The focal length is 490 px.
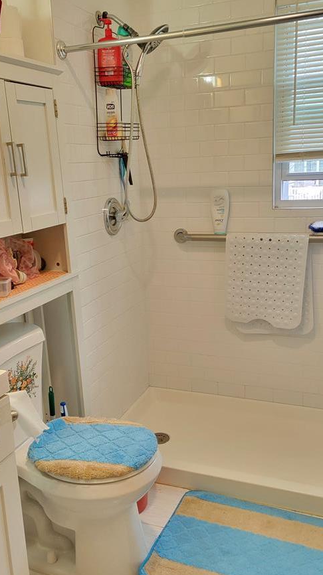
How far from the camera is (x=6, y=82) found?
5.24 feet

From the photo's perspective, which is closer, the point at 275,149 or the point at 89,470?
the point at 89,470

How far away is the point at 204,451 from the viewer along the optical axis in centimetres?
251

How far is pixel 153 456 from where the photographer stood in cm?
173

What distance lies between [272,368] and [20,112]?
191 cm

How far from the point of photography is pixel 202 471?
225cm

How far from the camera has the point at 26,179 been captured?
173cm

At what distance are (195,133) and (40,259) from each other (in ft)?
3.90

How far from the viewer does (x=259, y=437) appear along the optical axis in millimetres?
2612

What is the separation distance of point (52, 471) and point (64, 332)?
2.11ft

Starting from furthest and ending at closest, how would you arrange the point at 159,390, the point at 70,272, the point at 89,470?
the point at 159,390 > the point at 70,272 > the point at 89,470

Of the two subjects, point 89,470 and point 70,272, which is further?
point 70,272

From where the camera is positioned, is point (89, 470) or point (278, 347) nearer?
point (89, 470)

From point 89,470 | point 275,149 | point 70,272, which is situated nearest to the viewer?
point 89,470

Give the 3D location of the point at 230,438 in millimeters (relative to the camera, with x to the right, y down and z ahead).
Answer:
(363, 799, 2622)

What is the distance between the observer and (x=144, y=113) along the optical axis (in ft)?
9.04

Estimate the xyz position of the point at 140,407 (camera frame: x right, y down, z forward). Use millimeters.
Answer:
(-123, 699, 2879)

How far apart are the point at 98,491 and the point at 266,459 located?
43.3 inches

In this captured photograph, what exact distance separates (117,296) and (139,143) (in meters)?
0.89

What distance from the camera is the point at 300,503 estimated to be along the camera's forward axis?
82.6 inches

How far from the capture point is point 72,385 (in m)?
2.17

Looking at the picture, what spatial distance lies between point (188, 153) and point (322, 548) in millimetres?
1974

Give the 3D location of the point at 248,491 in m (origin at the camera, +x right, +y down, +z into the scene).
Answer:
(0.38, 0.89, 2.17)
